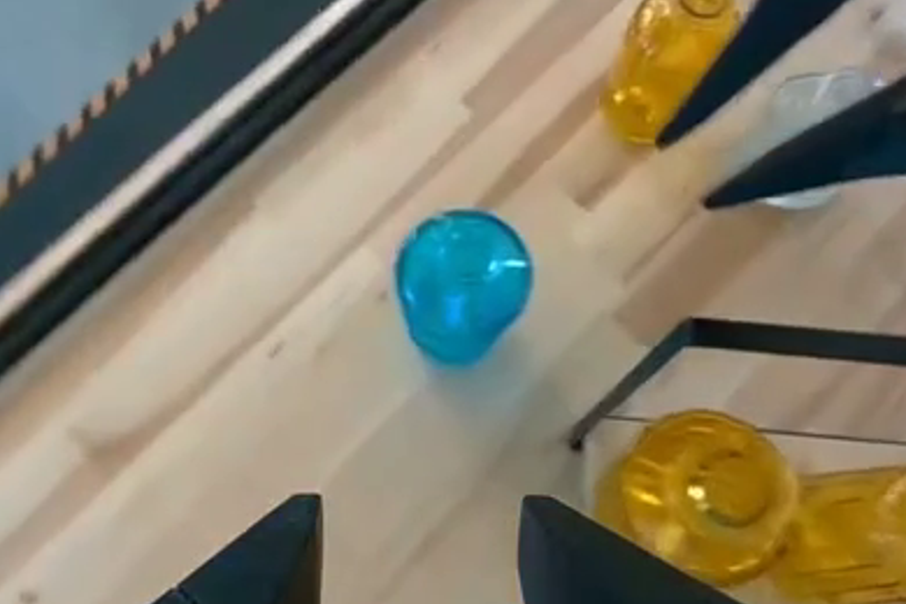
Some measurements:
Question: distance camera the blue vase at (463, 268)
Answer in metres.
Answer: 0.371

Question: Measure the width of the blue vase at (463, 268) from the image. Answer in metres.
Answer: 0.074

